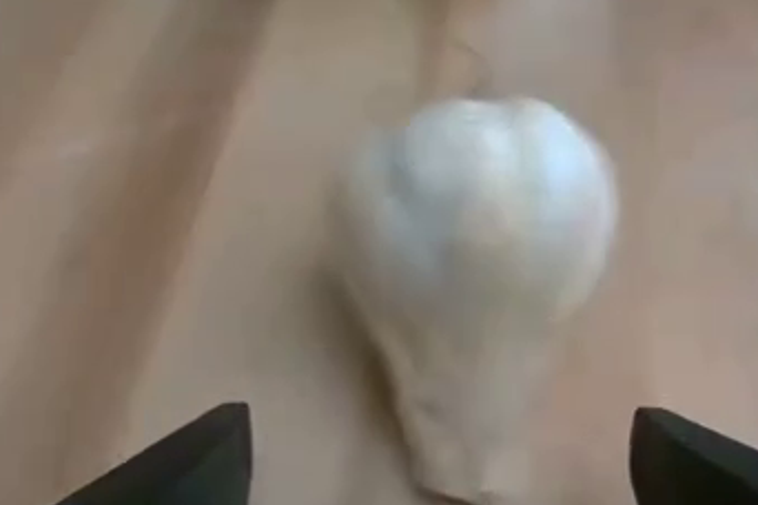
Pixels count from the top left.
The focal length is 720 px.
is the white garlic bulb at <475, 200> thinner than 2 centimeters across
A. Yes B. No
B. No

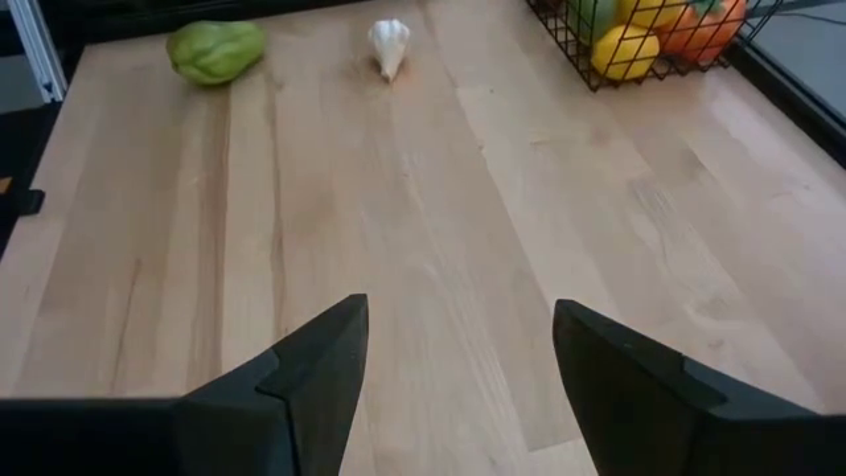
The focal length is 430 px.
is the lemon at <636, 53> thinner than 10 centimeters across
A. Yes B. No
A. Yes

